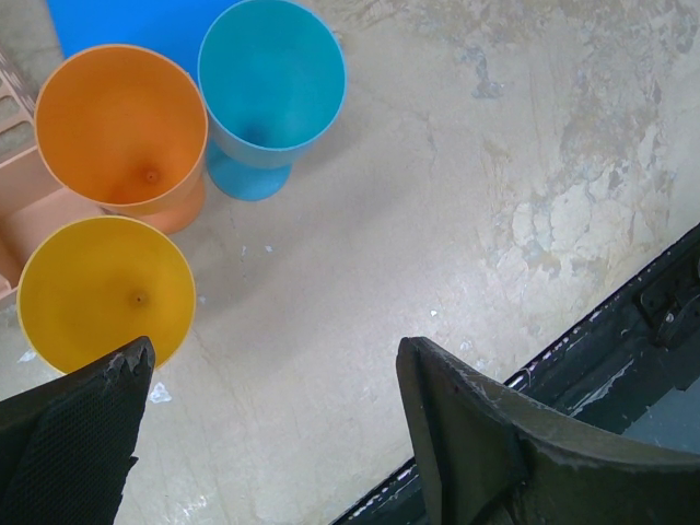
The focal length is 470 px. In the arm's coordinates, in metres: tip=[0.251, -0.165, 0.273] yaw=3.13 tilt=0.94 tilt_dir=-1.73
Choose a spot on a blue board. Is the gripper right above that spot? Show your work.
Blue board: pixel (162, 26)
Spot straight below the gripper: (241, 324)
Error right in the picture ≈ -0.072 m
Error up in the picture ≈ 0.250 m
Picture right, in the arm's axes = (cos(yaw), sin(yaw)) = (cos(3.13), sin(3.13)) = (-1.000, 0.012)
Picture up, in the arm's axes = (-sin(yaw), cos(yaw)) = (-0.012, -1.000)
Move = error right · picture right + error up · picture up = -0.072 · (-1.000, 0.012) + 0.250 · (-0.012, -1.000) = (0.069, -0.251) m
Goal = tip + move = (0.251, -0.165) + (0.069, -0.251) = (0.320, -0.416) m
Distance to move = √(0.069² + (-0.251)²) = 0.260 m
Lined up (within 0.02 m)? 0.260 ≥ 0.02, so no
